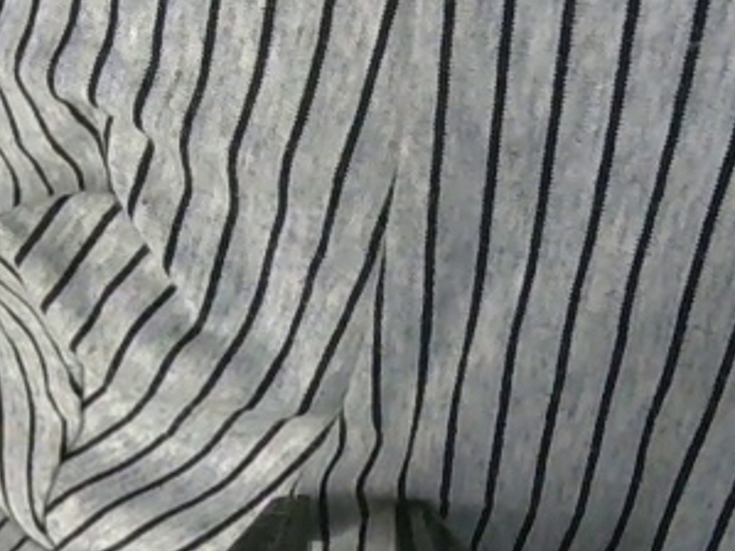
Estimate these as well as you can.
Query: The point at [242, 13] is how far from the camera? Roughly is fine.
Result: 0.12 m
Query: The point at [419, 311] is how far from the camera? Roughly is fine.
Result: 0.13 m
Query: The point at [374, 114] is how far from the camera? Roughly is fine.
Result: 0.12 m
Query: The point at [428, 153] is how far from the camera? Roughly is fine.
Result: 0.12 m
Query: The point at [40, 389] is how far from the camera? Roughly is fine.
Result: 0.16 m
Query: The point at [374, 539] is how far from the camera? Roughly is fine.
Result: 0.15 m
